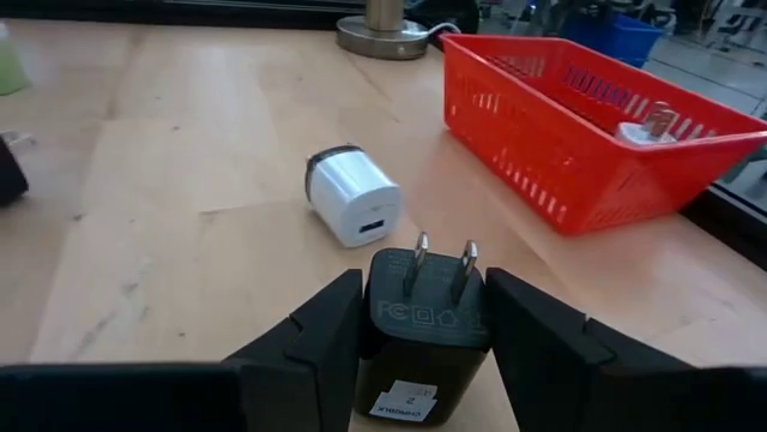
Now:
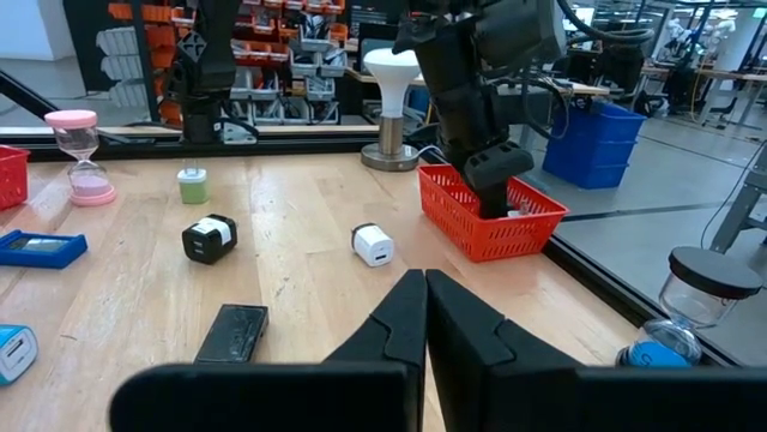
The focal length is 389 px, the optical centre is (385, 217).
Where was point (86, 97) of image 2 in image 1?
out of view
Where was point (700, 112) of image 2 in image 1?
[707, 31]
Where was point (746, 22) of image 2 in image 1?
out of view
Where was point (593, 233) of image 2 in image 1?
hidden
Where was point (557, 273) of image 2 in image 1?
[730, 259]
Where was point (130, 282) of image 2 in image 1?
out of view
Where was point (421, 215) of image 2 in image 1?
[443, 133]
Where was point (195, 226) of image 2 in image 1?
out of view
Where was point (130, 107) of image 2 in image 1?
out of view
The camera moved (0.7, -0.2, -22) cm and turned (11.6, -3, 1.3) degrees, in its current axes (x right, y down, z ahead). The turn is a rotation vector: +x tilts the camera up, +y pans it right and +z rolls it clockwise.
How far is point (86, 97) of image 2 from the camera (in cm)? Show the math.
Same point in image 1: out of view, so can't triangulate
Estimated depth ≈ 332.2 cm
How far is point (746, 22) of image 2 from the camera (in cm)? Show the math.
Same point in image 1: out of view, so can't triangulate
Estimated depth ≈ 447.3 cm
